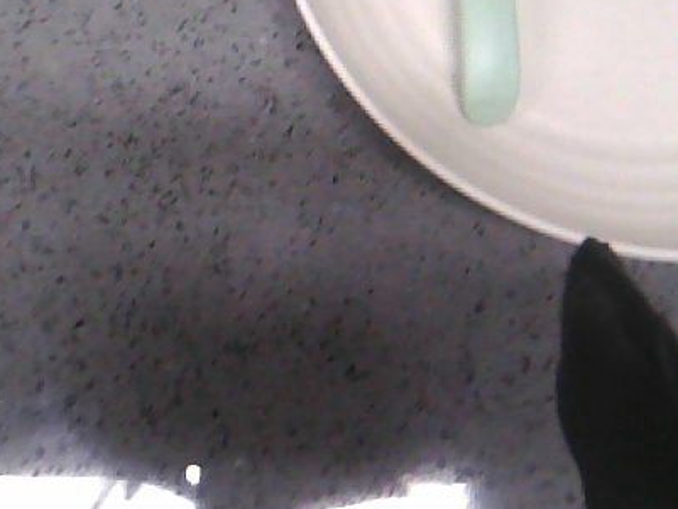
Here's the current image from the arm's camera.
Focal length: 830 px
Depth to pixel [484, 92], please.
Roughly 24.1 cm
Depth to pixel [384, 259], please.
Roughly 24.3 cm
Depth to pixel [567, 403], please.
Roughly 10.9 cm
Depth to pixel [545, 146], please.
Roughly 25.3 cm
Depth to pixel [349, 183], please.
Roughly 24.5 cm
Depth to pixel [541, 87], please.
Roughly 25.6 cm
